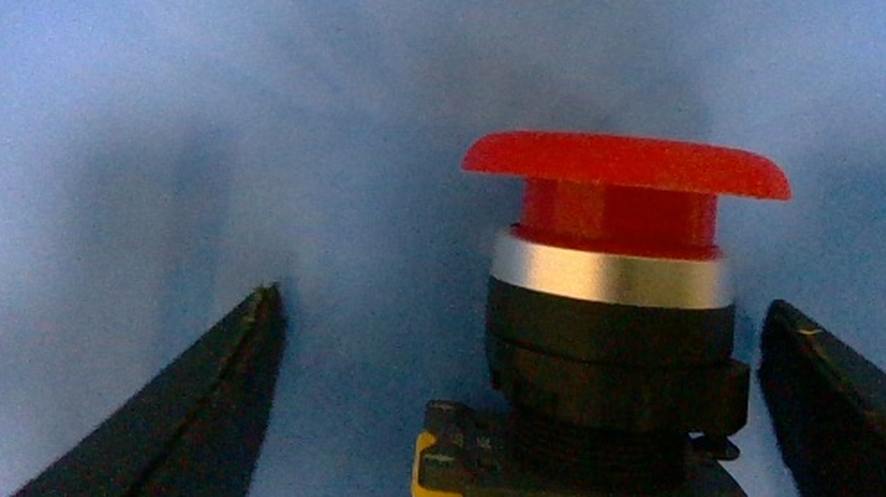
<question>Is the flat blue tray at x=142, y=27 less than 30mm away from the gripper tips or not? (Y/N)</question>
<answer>N</answer>
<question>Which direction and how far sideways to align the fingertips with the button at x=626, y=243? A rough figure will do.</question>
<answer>12mm to the right to line up with the button at x=626, y=243.</answer>
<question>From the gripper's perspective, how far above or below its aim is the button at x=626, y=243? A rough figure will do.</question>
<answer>Move 17mm up.</answer>
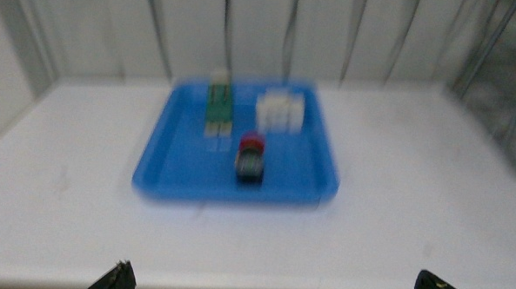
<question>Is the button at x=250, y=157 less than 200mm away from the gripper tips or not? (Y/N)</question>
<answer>N</answer>
